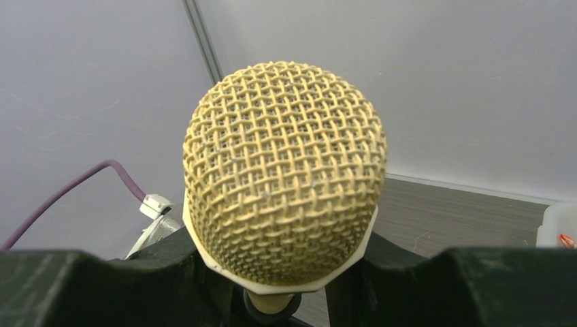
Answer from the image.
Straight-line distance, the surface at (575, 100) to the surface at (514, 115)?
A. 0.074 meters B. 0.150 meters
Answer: A.
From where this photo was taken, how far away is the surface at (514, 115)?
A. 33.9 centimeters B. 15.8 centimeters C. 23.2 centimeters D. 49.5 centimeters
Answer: D.
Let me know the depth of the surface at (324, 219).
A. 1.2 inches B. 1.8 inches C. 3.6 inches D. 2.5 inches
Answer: D.
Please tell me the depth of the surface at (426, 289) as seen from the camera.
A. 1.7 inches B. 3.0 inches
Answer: A.
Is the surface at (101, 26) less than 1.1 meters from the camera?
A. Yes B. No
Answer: A.
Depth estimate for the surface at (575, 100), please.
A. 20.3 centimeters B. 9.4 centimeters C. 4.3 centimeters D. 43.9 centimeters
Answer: D.
